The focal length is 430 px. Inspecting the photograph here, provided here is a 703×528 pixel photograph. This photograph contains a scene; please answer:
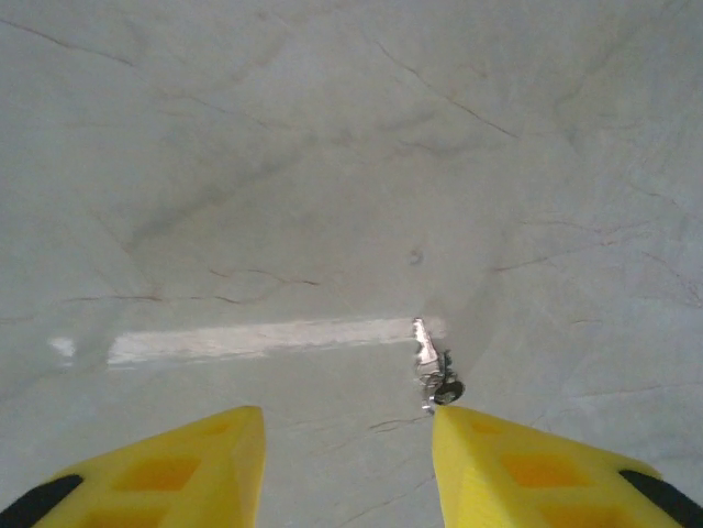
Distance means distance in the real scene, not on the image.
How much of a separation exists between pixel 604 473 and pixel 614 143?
14.4 cm

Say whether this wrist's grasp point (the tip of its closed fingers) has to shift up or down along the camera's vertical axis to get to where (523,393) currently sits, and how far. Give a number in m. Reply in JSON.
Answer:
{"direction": "down", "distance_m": 0.021}

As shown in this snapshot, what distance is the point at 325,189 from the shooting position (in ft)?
0.456

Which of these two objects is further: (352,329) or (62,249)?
(352,329)

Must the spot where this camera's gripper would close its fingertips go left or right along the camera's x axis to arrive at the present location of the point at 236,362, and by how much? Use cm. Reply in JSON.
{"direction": "left", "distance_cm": 3.8}

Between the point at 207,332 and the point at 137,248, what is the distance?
0.034 m

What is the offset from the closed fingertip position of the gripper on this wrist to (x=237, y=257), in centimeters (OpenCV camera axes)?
(-3.5, -3.8, 4.5)

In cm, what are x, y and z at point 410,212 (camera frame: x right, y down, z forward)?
(2.2, -1.8, 14.9)

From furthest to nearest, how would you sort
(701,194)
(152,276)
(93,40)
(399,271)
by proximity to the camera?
(701,194) → (399,271) → (152,276) → (93,40)

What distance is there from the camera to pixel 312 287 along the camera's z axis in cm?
14.7

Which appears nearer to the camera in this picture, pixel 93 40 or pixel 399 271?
pixel 93 40

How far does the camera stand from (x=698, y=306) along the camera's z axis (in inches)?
8.03

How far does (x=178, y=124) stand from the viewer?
12.2 cm

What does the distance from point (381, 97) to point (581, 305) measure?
123mm

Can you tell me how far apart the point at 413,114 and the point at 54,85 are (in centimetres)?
10.2

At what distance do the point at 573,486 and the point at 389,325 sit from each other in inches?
3.96

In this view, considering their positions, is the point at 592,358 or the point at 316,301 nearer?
the point at 316,301

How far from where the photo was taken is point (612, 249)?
179 millimetres

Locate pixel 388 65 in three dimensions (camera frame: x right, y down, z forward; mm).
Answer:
(13, -62, 134)

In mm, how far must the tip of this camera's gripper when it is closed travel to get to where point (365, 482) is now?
101

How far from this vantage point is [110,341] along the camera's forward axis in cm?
13.3

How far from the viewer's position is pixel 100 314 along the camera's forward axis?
0.428 ft

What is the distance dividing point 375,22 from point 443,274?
0.087 meters

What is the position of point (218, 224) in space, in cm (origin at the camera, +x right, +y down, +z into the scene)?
(-3.9, -1.2, 13.3)

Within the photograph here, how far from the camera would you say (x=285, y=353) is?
0.151 metres

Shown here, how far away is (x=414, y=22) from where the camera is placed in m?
0.132

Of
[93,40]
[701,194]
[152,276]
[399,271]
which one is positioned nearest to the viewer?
[93,40]
